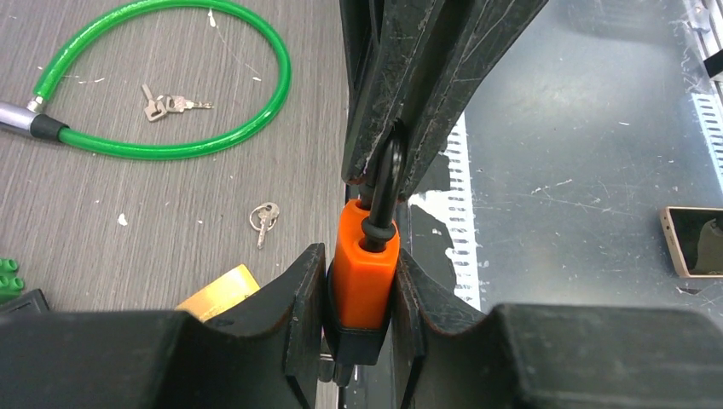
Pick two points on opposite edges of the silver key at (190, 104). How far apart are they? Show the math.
Physical size ≈ 4.2 cm
Edge pixels: (165, 104), (211, 104)
Size in the image = 211 − 165 = 46 px
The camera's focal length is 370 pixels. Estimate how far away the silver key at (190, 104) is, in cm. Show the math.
Distance from the camera = focal length × physical size ÷ size in the image = 370 × 4.2 ÷ 46 = 33.8 cm
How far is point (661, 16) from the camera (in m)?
0.535
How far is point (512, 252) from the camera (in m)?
0.368
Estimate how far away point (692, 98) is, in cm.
49.3
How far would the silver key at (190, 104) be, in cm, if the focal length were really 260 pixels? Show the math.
Distance from the camera = focal length × physical size ÷ size in the image = 260 × 4.2 ÷ 46 = 23.7 cm
